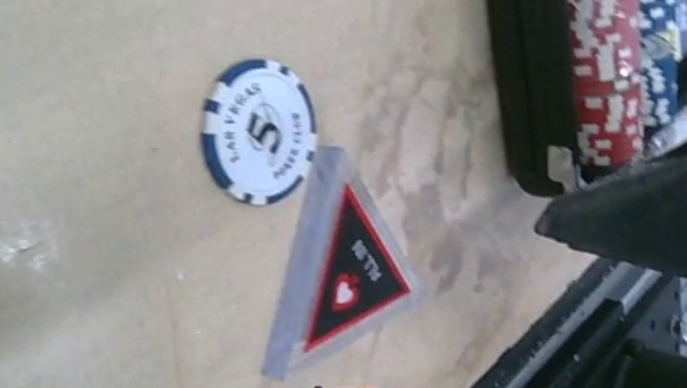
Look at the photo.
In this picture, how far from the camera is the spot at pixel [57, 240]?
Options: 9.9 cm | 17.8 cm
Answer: 17.8 cm
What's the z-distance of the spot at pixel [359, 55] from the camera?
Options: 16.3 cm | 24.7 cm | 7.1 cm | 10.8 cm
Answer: 24.7 cm
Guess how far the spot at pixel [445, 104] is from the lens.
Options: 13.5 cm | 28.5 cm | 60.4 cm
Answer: 28.5 cm
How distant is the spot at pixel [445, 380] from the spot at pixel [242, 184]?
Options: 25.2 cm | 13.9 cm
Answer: 13.9 cm
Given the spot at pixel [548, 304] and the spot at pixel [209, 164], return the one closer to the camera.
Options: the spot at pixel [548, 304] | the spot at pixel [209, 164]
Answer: the spot at pixel [209, 164]
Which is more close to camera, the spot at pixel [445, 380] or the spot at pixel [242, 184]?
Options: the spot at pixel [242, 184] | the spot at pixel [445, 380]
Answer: the spot at pixel [242, 184]
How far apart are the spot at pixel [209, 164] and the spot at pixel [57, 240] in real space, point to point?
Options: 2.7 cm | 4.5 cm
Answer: 4.5 cm
